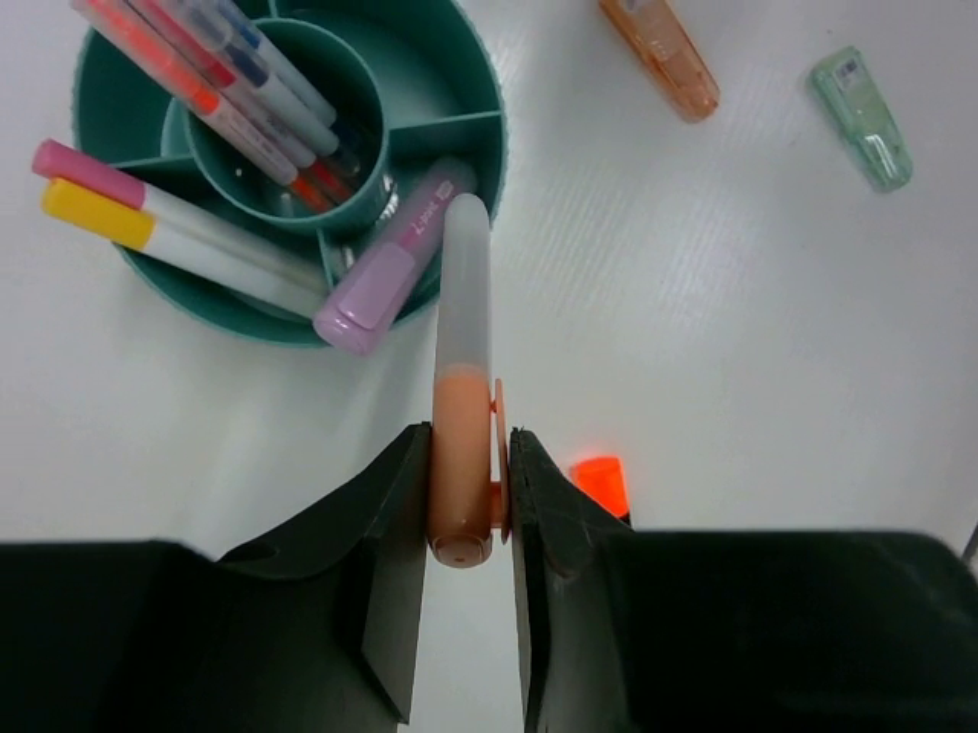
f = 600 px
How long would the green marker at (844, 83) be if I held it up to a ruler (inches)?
3.4 inches
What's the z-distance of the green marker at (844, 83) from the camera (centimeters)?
32.5 centimeters
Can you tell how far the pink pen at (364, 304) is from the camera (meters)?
0.205 meters
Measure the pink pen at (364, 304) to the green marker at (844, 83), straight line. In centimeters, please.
29.7 centimeters
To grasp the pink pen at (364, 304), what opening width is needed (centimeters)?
2.1 centimeters
